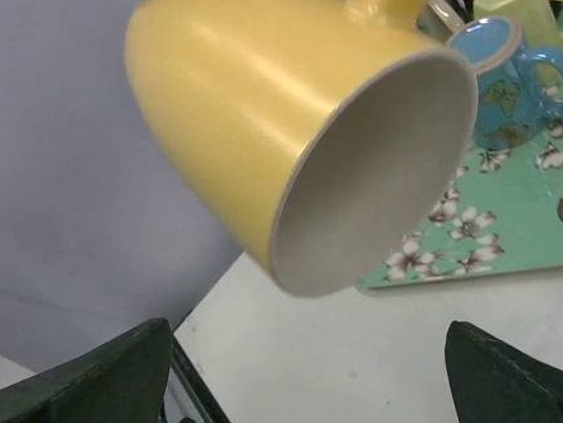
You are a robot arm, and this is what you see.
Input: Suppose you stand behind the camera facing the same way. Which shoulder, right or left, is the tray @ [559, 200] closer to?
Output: Right.
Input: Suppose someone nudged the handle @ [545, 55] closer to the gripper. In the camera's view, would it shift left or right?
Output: Left.
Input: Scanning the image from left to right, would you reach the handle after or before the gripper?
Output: After.
